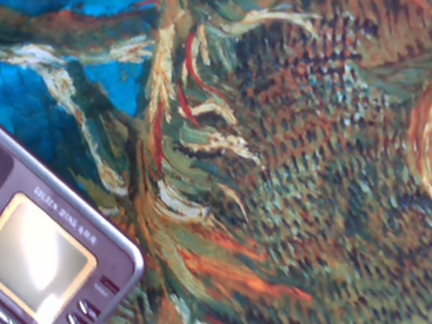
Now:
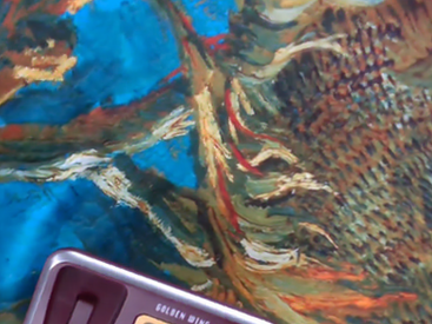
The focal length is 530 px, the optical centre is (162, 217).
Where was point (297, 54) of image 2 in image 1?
[267, 21]
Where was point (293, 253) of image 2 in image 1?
[203, 211]
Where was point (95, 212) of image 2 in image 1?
[35, 107]
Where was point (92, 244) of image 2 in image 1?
[22, 135]
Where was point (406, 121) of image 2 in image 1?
[356, 120]
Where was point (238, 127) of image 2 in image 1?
[190, 73]
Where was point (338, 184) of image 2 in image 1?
[268, 159]
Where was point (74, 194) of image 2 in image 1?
[20, 83]
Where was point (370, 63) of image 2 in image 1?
[337, 51]
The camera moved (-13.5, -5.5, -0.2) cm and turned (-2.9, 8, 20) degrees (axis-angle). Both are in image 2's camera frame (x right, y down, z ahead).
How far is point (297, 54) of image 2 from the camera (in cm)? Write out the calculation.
Match in image 1: (267, 21)
Lens distortion: small
With the camera's turn undone = (267, 21) rotated by (2.9, -8, -20) degrees = (116, -20)
Shift in x = 116 - 297 = -181 px
Pixels from centre = 116 - 162 = -46 px
Depth = (focal length * move right - pixels from centre * move ahead) / shift = (530 * (-13.5) - (-46) * (-0.2)) / (-181) = (-7155 - 9.2) / (-181) = -7164.2 / (-181) = 39.6 cm
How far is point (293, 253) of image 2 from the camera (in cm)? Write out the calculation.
Match in image 1: (203, 211)
Lens distortion: small
With the camera's turn undone = (203, 211) rotated by (2.9, -8, -20) degrees = (121, 184)
Shift in x = 121 - 293 = -172 px
Pixels from centre = 121 - 162 = -41 px
Depth = (focal length * move right - pixels from centre * move ahead) / shift = (530 * (-13.5) - (-41) * (-0.2)) / (-172) = (-7155 - 8.2) / (-172) = -7163.2 / (-172) = 41.6 cm
